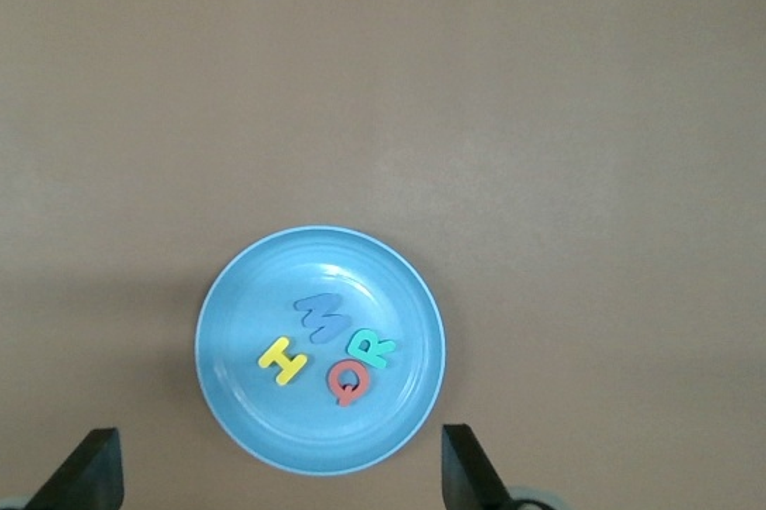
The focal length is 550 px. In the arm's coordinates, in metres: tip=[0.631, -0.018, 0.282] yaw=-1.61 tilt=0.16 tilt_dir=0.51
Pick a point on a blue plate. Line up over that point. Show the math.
Blue plate: at (234, 381)
Where the gripper would land: (330, 314)
Offset right in the picture ≈ -0.080 m
Offset up in the picture ≈ -0.055 m
Picture right, in the arm's axes = (cos(yaw), sin(yaw)) = (cos(-1.61), sin(-1.61)) = (-0.039, -0.999)
Picture up, in the arm's axes = (-sin(yaw), cos(yaw)) = (0.999, -0.039)
Move = offset right × picture right + offset up × picture up = -0.080 × (-0.039, -0.999) + (-0.055) × (0.999, -0.039) = (-0.052, 0.082) m
New position = tip + move = (0.631, -0.018) + (-0.052, 0.082) = (0.579, 0.064) m
Distance to move = √((-0.052)² + 0.082²) = 0.097 m
Lined up before moving (within 0.02 m)? 0.097 ≥ 0.02, so no
